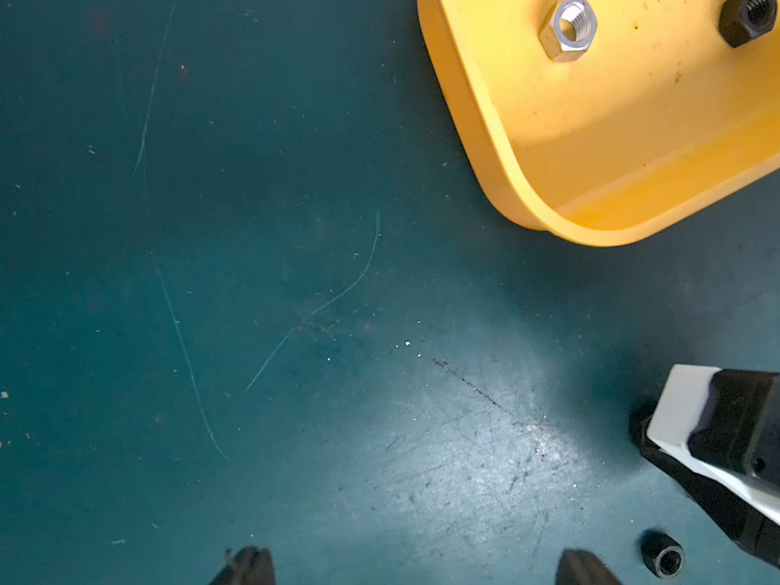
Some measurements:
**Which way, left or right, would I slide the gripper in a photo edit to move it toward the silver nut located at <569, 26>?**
right

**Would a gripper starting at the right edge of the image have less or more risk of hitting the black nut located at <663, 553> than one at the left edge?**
more

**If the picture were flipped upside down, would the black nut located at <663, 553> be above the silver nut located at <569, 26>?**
yes

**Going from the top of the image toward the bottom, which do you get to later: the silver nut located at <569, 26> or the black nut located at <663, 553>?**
the black nut

